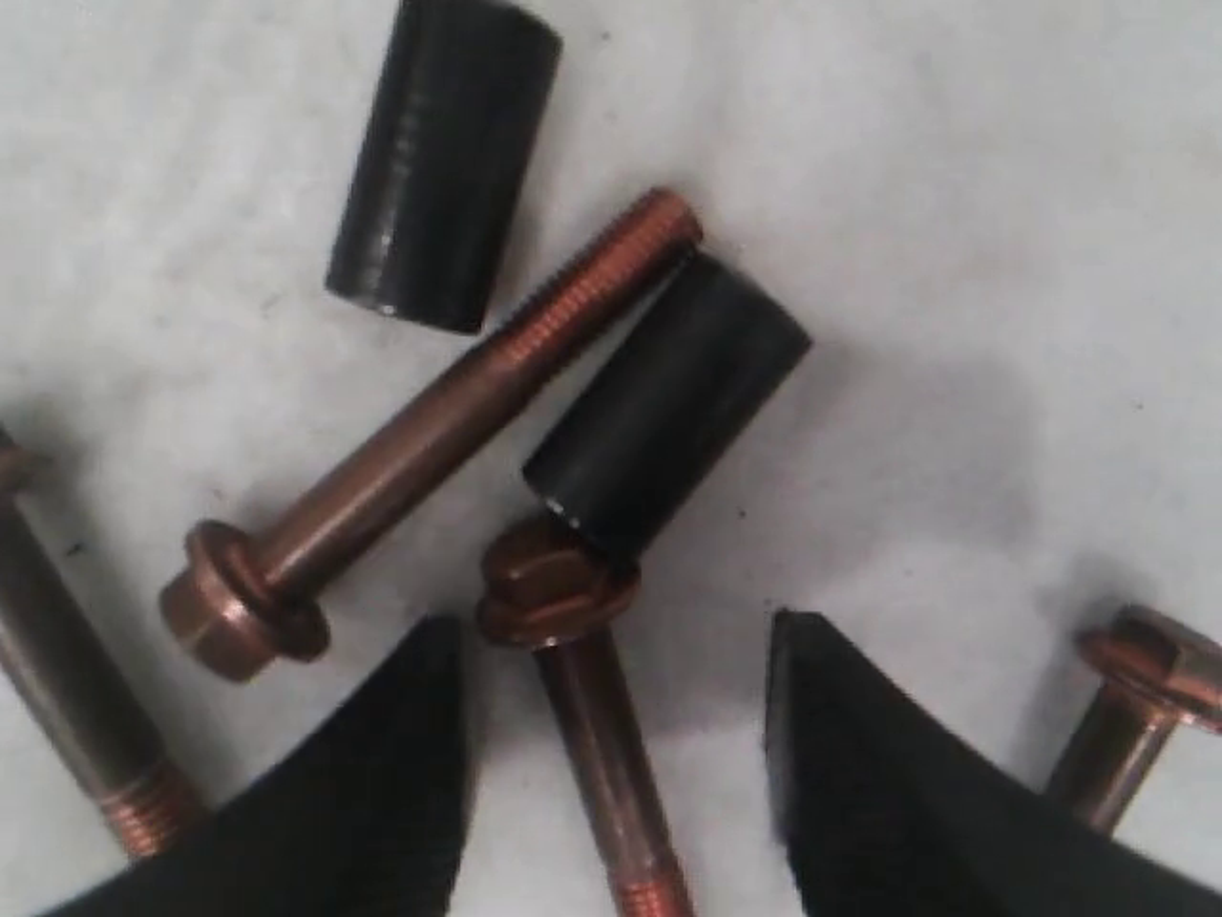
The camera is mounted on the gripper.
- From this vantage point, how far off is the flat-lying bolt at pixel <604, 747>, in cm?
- 12.1 cm from the camera.
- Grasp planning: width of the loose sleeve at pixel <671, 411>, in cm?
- Best guess: 1.8 cm.
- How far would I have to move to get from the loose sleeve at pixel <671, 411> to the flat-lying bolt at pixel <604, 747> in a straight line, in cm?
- I get 4.6 cm.
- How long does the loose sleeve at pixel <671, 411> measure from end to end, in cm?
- 3.5 cm or so.
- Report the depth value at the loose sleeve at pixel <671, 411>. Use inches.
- Roughly 4.2 in from the viewpoint.
